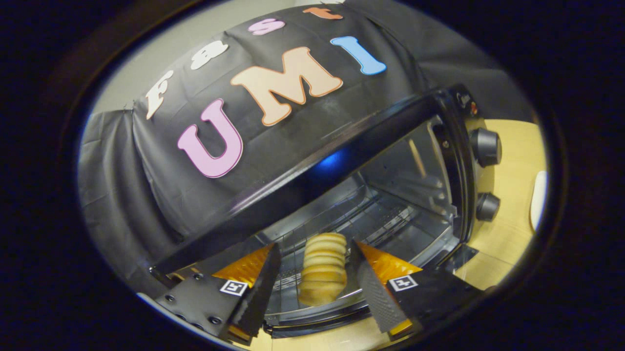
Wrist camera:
Estimate depth: the spot at x=296, y=70. Measure in mm.

438

Estimate depth: the spot at x=448, y=180. Measure in mm.

97

Estimate depth: the spot at x=263, y=240. Measure in mm.

268

Estimate depth: the spot at x=392, y=240. Measure in mm.

187

Estimate depth: the spot at x=366, y=202. Measure in mm.

289

Estimate depth: the spot at x=232, y=82. Measure in mm.

426

distance from camera to the spot at x=196, y=211, in mm?

558

